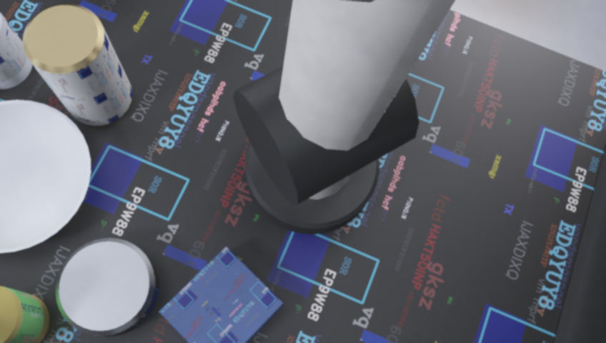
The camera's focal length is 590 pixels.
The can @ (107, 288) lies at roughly 513 mm from the camera.
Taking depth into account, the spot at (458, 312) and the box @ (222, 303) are 224 mm apart.
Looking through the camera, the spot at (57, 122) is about 568 mm away.
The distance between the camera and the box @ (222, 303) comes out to 523 mm.
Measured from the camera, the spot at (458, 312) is 562 mm away.
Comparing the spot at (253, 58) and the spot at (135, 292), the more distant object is the spot at (253, 58).
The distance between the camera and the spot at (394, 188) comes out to 596 mm.
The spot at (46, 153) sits 578 mm from the camera.
